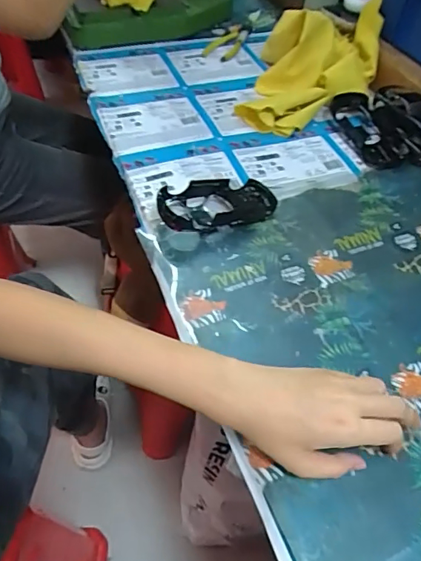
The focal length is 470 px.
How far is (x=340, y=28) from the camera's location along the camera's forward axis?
746 mm

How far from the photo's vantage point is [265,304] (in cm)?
44.8

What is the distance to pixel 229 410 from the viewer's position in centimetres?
33.0

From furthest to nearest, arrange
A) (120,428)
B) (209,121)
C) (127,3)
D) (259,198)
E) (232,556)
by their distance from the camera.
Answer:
(120,428) > (232,556) > (127,3) > (209,121) > (259,198)

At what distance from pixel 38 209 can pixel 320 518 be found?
731mm

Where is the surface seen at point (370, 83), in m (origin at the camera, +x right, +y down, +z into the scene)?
(0.256, -0.316, 0.734)

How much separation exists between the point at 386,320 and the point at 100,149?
846 millimetres

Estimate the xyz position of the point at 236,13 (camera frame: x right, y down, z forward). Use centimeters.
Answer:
(5.2, -53.5, 90.9)

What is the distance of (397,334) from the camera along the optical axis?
441mm

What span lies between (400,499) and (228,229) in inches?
11.44

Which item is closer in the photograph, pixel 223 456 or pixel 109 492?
pixel 223 456

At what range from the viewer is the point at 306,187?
0.573 m

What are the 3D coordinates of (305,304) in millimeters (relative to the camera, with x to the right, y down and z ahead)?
(92, 22, 454)

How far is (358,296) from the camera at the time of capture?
1.527 ft

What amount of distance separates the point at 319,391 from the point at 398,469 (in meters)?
0.100

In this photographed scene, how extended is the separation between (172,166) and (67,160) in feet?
1.431

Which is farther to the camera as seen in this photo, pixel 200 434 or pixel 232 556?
pixel 232 556

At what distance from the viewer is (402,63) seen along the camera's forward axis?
0.673 m

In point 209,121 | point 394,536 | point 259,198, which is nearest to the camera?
point 394,536

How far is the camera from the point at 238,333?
42.8 cm

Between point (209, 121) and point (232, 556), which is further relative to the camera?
point (232, 556)

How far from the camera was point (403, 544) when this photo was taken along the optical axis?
0.333 m

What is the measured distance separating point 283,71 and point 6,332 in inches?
21.76
